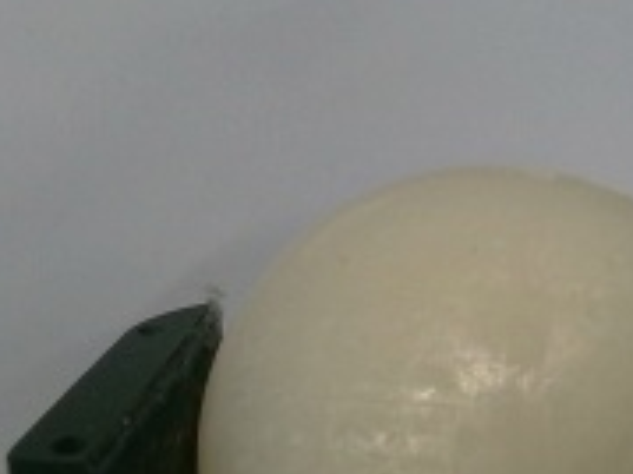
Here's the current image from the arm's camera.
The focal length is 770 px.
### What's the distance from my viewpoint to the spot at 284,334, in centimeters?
Looks like 7.8 centimeters.

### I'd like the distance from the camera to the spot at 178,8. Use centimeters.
It's roughly 15.4 centimeters from the lens.

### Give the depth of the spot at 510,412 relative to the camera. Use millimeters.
Depth: 67 millimeters.

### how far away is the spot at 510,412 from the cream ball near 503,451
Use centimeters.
Approximately 0.4 centimeters.

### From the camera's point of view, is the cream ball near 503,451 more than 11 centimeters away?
nope

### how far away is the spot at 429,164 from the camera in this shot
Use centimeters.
13.4 centimeters from the camera.

